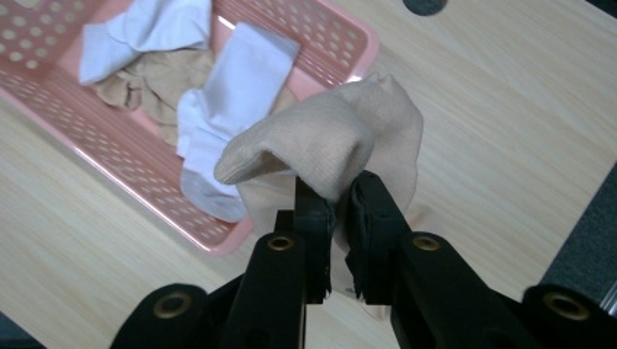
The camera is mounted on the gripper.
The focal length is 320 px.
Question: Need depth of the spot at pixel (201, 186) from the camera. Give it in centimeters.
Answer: around 31.0 cm

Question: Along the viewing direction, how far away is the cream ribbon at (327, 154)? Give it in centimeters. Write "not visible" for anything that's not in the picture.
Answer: not visible

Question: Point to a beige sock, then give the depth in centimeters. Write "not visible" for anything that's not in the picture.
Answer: (342, 146), 8.2 cm

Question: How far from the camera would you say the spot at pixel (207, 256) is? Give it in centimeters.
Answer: around 31.7 cm

